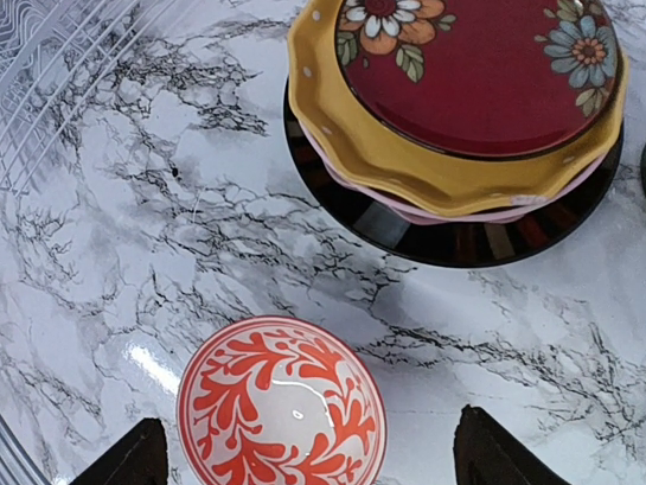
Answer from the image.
Query: Under 10 centimetres from the camera, the point at (289, 482)?
a: Yes
b: No
Result: b
Query: Under 22 centimetres from the camera, the point at (36, 325)?
a: No
b: Yes
Result: a
Query: Under 6 centimetres from the camera, the point at (464, 455)?
a: No
b: Yes
Result: a
